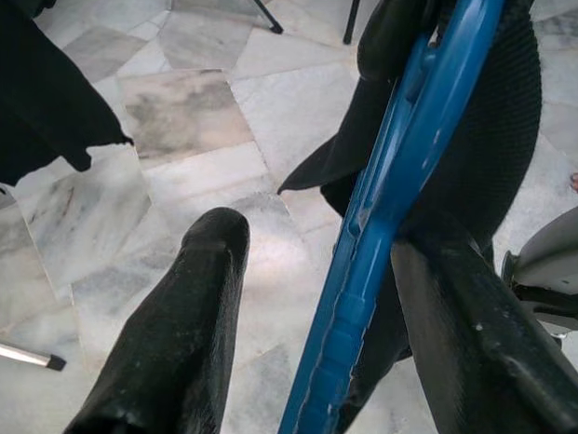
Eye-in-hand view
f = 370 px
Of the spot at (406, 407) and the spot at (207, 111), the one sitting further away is the spot at (207, 111).
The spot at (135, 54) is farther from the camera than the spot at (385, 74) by 1060 mm.
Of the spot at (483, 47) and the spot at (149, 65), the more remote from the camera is the spot at (149, 65).
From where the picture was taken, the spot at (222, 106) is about 1042 mm away.
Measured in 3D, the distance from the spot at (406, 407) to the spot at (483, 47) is 744 mm.
